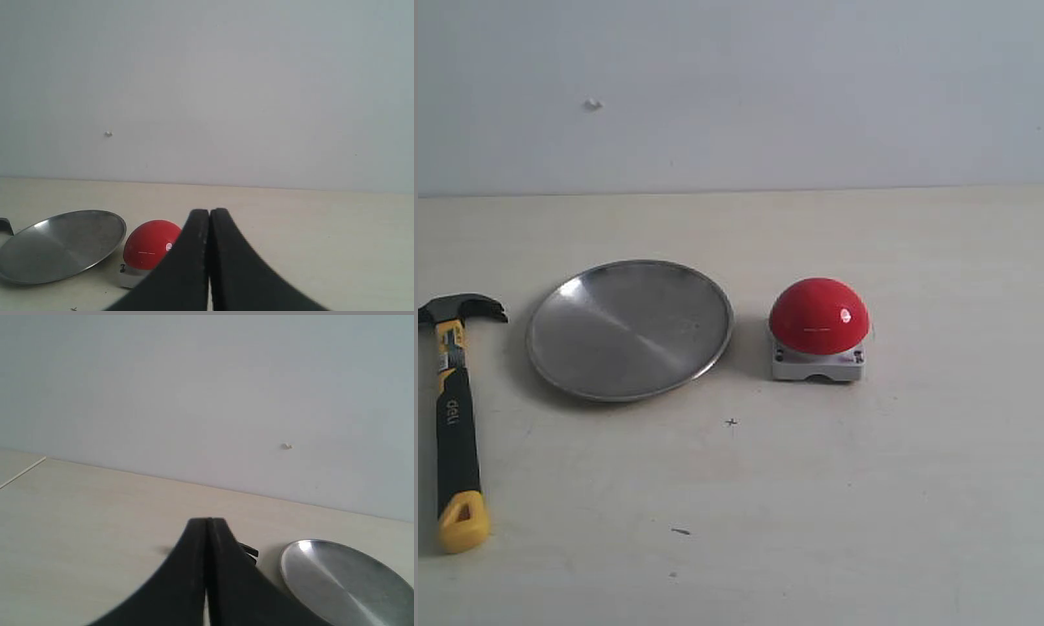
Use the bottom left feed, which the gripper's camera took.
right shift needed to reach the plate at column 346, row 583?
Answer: yes
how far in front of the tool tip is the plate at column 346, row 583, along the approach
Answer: 28.1 cm
